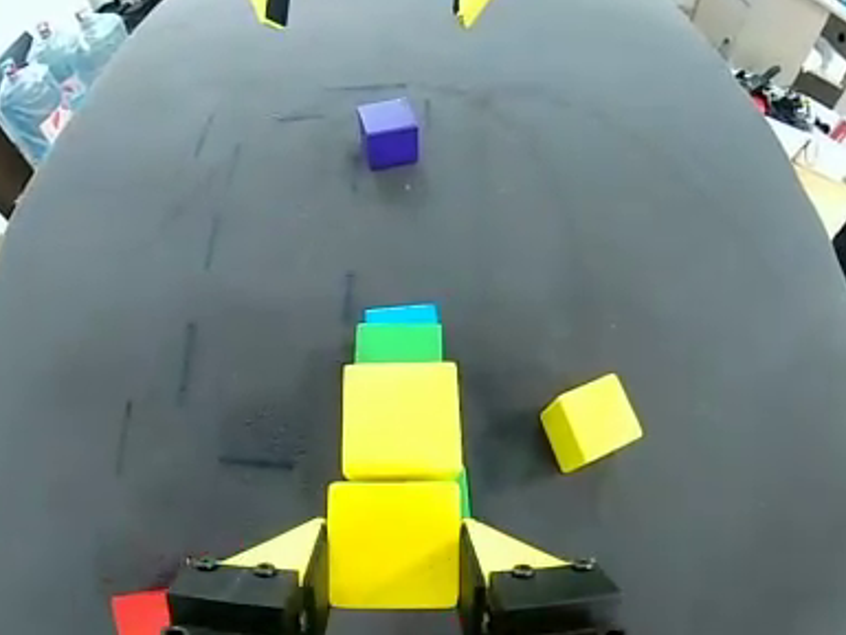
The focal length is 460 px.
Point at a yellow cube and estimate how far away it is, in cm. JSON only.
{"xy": [394, 532], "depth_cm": 10.2}
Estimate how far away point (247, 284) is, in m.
0.242
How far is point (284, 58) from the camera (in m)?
0.332
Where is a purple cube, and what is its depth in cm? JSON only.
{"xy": [387, 121], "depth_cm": 24.6}
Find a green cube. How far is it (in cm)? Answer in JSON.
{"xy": [383, 341], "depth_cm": 16.0}
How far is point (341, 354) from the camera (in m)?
0.224
